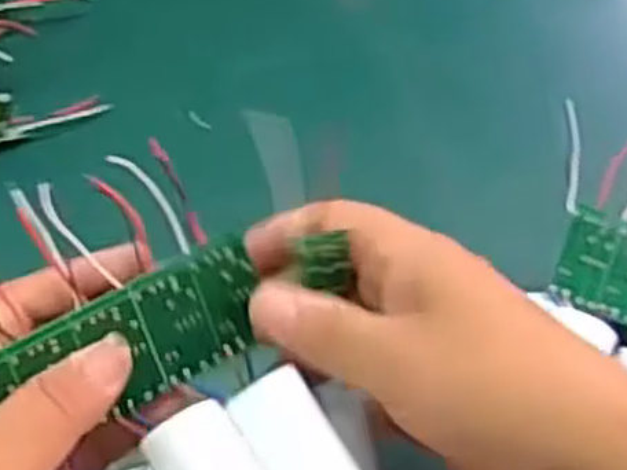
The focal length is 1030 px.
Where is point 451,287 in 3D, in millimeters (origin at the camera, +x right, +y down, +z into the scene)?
(40, 16, 306)

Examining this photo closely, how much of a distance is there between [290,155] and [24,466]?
0.216 meters

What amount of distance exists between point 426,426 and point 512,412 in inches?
1.02

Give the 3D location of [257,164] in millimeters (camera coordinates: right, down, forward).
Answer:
(-25, -31, 452)

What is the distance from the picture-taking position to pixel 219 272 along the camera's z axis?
32.4cm

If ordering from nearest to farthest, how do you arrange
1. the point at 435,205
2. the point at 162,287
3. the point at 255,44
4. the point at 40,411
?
1. the point at 40,411
2. the point at 162,287
3. the point at 435,205
4. the point at 255,44

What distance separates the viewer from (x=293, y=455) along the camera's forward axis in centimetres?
30.1

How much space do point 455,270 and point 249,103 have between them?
0.193 m

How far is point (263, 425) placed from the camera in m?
0.302

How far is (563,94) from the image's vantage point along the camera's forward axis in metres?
0.484

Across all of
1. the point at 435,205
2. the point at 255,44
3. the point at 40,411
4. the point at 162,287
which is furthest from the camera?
the point at 255,44

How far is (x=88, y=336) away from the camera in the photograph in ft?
0.988

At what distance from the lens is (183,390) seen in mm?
319

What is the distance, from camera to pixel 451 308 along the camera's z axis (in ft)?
0.994

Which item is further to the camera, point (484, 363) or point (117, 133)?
point (117, 133)

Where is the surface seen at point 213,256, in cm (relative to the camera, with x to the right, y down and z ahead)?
(-3.2, 0.7, 32.3)

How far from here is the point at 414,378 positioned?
0.301m

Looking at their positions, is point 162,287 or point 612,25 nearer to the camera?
point 162,287

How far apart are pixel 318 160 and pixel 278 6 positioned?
0.095 m

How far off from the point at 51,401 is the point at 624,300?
0.229m

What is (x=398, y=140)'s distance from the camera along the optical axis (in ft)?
1.507

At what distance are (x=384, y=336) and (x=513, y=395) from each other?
0.133 ft

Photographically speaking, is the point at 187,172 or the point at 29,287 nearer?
the point at 29,287
